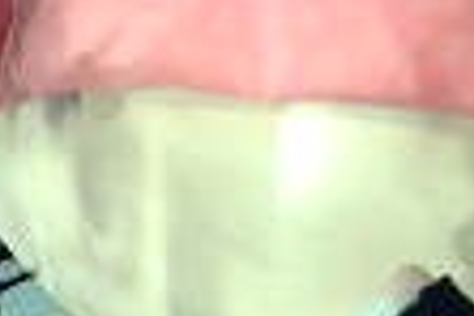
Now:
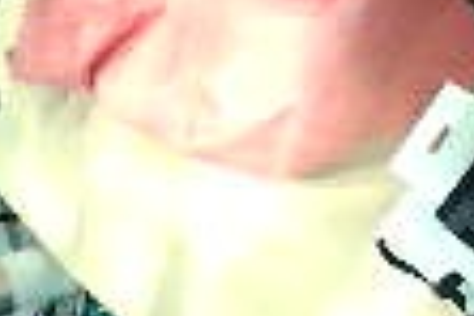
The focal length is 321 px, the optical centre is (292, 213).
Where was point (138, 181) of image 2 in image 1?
[112, 242]
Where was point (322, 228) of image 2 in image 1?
[327, 287]
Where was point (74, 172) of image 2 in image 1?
[60, 236]
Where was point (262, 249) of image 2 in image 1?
out of view
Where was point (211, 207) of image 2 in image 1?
[187, 267]
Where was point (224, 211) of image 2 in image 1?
[202, 271]
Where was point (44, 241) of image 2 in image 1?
[63, 304]
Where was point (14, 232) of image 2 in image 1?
hidden
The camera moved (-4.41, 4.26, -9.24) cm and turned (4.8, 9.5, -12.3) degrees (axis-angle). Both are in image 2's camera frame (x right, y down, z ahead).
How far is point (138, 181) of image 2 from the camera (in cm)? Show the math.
In image 1: (112, 242)
Lens distortion: too large to triangulate
Depth by eye ≈ 33.2 cm
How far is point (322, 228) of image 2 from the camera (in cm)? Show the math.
In image 1: (327, 287)
Lens distortion: small
Corrected for the turn = (327, 287) rotated by (-4.8, -9.5, 12.3) degrees = (254, 316)
Parallax in y = 316 − 228 = 88 px
Pixels from centre = 316 − 213 = 103 px
Depth = (focal length × move down − pixels from centre × move ahead) / parallax = (321 × 4.26 − 103 × (-9.24)) / 88 = (1367.46 − (-951.72)) / 88 = 2319.18 / 88 = 26.4 cm
